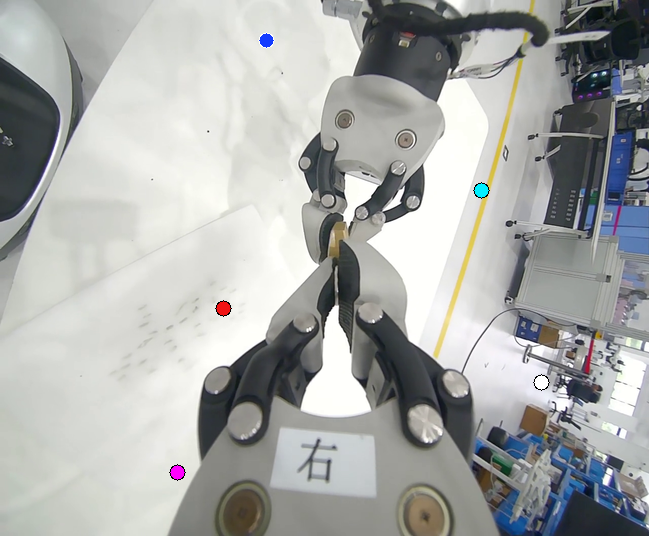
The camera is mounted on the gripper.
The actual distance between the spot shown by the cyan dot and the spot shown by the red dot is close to 2.39 meters.
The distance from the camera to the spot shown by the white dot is 4.58 meters.
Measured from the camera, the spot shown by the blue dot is 0.27 meters away.
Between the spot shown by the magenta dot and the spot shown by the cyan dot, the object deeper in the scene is the spot shown by the cyan dot.
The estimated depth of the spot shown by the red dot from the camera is 0.28 meters.
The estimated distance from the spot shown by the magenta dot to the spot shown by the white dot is 6.58 meters.
